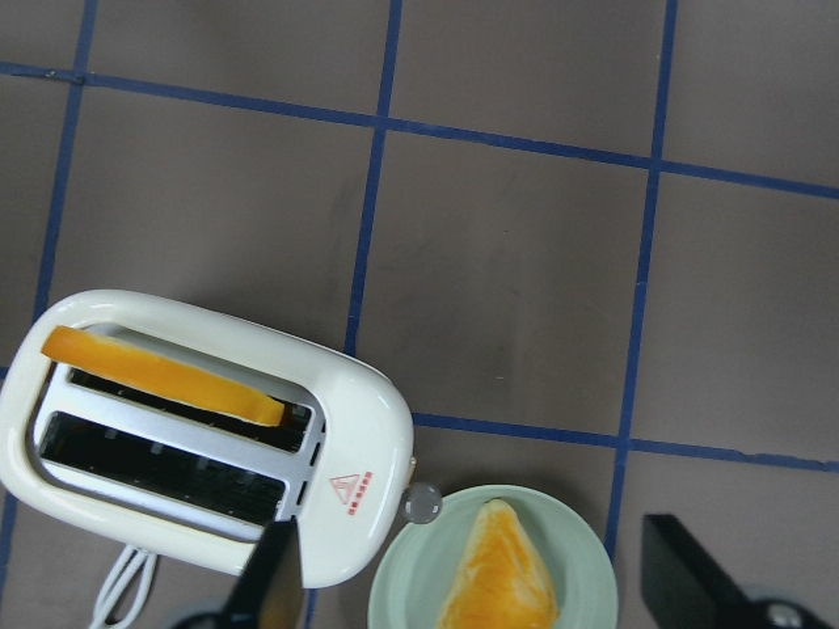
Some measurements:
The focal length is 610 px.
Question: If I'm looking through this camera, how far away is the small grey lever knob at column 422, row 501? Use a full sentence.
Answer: The z-distance from the camera to the small grey lever knob at column 422, row 501 is 35.3 cm.

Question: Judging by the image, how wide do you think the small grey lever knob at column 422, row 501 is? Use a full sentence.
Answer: Width-wise, the small grey lever knob at column 422, row 501 comes in at 2.3 cm.

